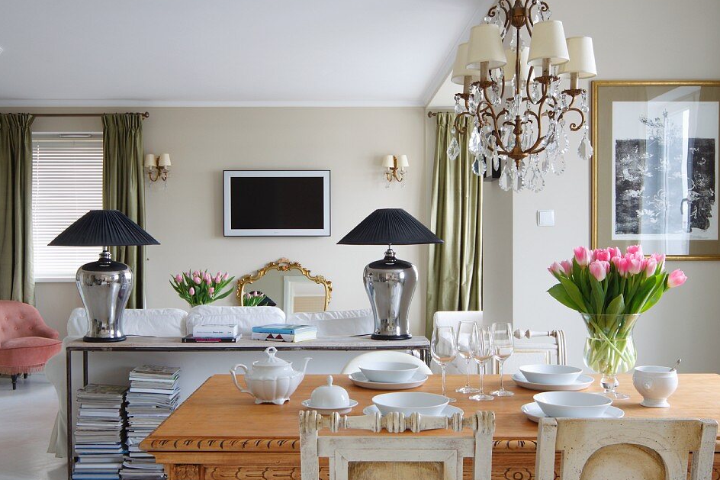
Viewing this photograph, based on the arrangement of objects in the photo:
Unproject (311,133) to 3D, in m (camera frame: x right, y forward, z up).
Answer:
(-0.51, 7.13, 1.12)

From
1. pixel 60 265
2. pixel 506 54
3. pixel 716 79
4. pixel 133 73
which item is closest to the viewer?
pixel 506 54

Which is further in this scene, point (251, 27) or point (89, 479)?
point (251, 27)

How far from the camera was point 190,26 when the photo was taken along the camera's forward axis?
4.56m

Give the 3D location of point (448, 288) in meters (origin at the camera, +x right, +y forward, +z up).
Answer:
(0.90, 7.03, -0.50)

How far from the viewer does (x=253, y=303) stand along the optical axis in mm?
5948

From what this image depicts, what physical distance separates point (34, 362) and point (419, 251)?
388 centimetres

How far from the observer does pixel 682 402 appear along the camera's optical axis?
2108mm

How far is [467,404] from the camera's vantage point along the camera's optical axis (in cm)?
208

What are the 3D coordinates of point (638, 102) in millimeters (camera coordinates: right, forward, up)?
(1518, 3772, 750)

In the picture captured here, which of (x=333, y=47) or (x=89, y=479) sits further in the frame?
(x=333, y=47)

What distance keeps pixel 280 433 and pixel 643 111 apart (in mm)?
2936

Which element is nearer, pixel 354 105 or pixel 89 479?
pixel 89 479

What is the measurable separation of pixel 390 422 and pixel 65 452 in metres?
3.29

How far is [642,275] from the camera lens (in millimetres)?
2048

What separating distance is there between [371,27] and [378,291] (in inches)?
82.6

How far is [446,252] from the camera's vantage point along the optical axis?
23.1 feet

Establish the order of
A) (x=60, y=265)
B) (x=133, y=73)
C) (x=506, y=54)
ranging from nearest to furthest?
(x=506, y=54)
(x=133, y=73)
(x=60, y=265)

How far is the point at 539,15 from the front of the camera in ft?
9.70

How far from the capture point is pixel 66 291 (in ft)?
23.2

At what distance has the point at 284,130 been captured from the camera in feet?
23.4

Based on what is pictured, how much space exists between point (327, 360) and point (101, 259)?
132 centimetres

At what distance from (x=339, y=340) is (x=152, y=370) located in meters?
1.00
